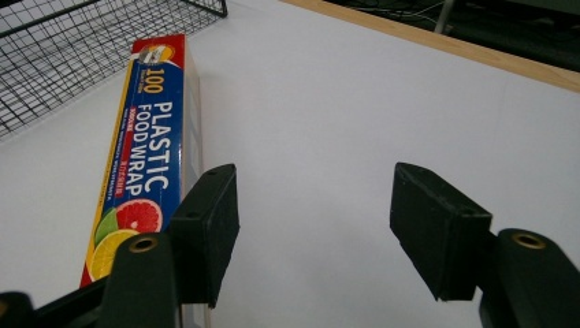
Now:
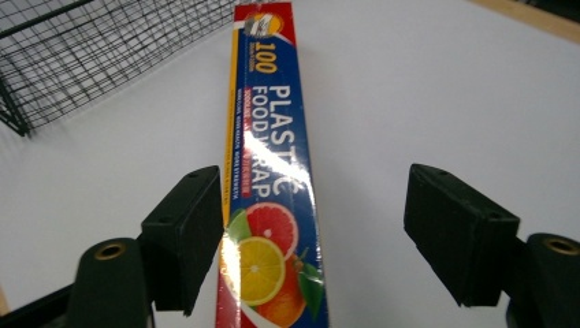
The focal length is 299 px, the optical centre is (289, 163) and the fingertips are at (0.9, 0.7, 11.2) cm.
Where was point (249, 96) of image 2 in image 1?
[134, 113]
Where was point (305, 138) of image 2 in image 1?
[181, 143]
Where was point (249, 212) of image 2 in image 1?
[119, 209]
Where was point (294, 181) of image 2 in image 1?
[165, 179]
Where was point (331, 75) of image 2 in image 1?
[232, 95]
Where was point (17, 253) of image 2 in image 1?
out of view
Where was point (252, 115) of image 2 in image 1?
[134, 129]
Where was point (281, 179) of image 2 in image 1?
[153, 179]
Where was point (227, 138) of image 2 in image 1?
[110, 151]
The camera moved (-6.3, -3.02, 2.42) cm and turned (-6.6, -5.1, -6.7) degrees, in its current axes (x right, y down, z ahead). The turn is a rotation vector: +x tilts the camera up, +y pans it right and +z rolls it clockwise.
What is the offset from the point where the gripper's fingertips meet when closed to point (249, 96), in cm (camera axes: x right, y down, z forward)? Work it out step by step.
Same point in image 1: (134, 113)
Lens distortion: small
Corrected for the turn = (134, 113) rotated by (6.6, 5.1, 6.7) degrees = (171, 63)
Parallax in x = 171 − 249 = -78 px
Pixels from centre = 171 − 289 = -118 px
Depth = (focal length × move right − pixels from centre × move ahead) ÷ parallax = (299 × (-6.3) − (-118) × 2.42) ÷ (-78) = (-1883.7 − (-285.56)) ÷ (-78) = -1598.14 ÷ (-78) = 20.5 cm
Right of the camera = (x − centre x) × depth ÷ focal length = (249 − 289) × 20.5 ÷ 299 = -2.7 cm
Down from the camera = (y − centre y) × depth ÷ focal length = (96 − 163) × 20.5 ÷ 299 = -4.6 cm
From the fingertips = (right, down, depth) − fingertips = (-2.7, -4.6, 20.5) − (0.9, 0.7, 11.2) = (-3.6, -5.3, 9.3) cm
Is that point where the fingertips would close? no
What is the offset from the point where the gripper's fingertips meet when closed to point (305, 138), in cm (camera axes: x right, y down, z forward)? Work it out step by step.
Same point in image 1: (181, 143)
Lens distortion: small
Corrected for the turn = (181, 143) rotated by (6.6, 5.1, 6.7) degrees = (214, 98)
Parallax in x = 214 − 305 = -91 px
Pixels from centre = 214 − 289 = -75 px
Depth = (focal length × move right − pixels from centre × move ahead) ÷ parallax = (299 × (-6.3) − (-75) × 2.42) ÷ (-91) = (-1883.7 − (-181.5)) ÷ (-91) = -1702.2 ÷ (-91) = 18.7 cm
Right of the camera = (x − centre x) × depth ÷ focal length = (305 − 289) × 18.7 ÷ 299 = 1.0 cm
Down from the camera = (y − centre y) × depth ÷ focal length = (138 − 163) × 18.7 ÷ 299 = -1.6 cm
From the fingertips = (right, down, depth) − fingertips = (1.0, -1.6, 18.7) − (0.9, 0.7, 11.2) = (0.1, -2.3, 7.5) cm
Is that point where the fingertips would close? no
